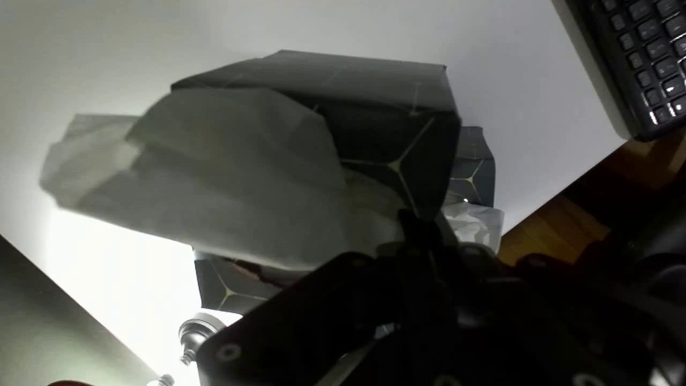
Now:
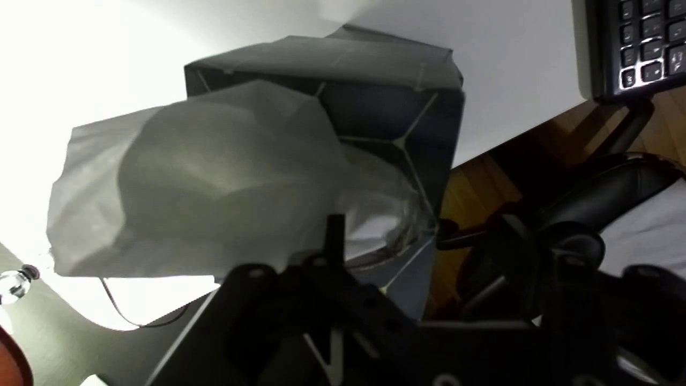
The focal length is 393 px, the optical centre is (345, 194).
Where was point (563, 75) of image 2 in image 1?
[596, 123]
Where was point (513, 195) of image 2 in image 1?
[601, 233]
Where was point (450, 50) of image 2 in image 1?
[483, 126]
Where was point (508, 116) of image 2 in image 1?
[554, 169]
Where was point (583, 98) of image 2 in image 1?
[623, 139]
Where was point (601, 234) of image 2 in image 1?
out of view
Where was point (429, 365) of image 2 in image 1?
on the gripper
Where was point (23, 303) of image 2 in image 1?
out of view
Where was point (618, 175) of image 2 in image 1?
out of view
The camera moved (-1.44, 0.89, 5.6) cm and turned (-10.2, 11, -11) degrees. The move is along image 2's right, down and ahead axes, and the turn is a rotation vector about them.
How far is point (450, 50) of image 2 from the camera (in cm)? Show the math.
Match in image 1: (483, 126)
Lens distortion: small
With the camera's turn undone = (483, 126) rotated by (10.2, -11, 11) degrees = (424, 77)
Parallax in y = 77 − 50 = 27 px
Pixels from centre = 77 − 194 = -117 px
Depth = (focal length × move down − pixels from centre × move ahead) / parallax = (393 × 0.89 − (-117) × 5.6) / 27 = (349.77 − (-655.2)) / 27 = 1004.97 / 27 = 37.2 cm
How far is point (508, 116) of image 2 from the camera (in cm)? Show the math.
Match in image 1: (554, 169)
Lens distortion: small
With the camera's turn undone = (554, 169) rotated by (10.2, -11, 11) degrees = (475, 134)
Parallax in x = 475 − 508 = -33 px
Pixels from centre = 475 − 345 = 130 px
Depth = (focal length × move right − pixels from centre × move ahead) / parallax = (393 × (-1.44) − 130 × 5.6) / (-33) = (-565.92 − 728) / (-33) = -1293.92 / (-33) = 39.2 cm
